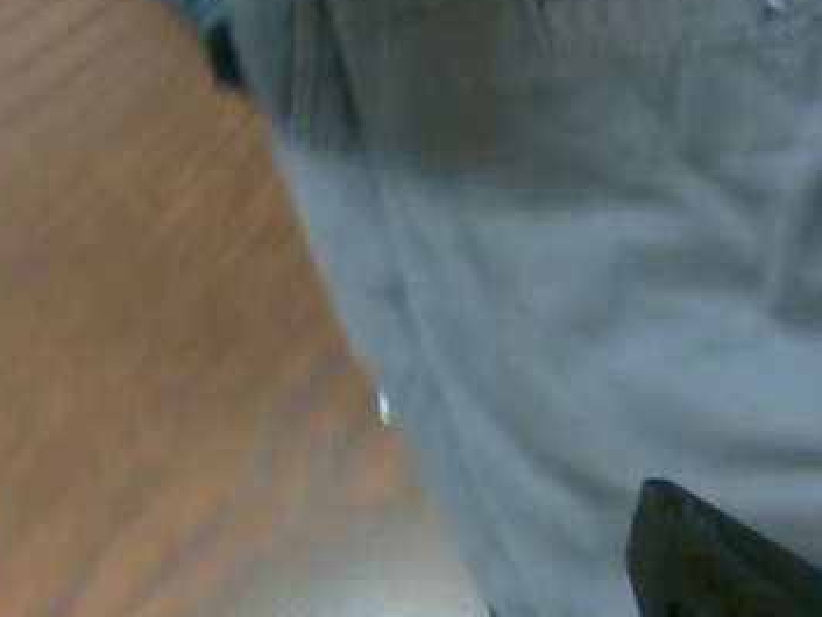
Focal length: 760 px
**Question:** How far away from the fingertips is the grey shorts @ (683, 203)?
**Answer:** around 7.5 inches

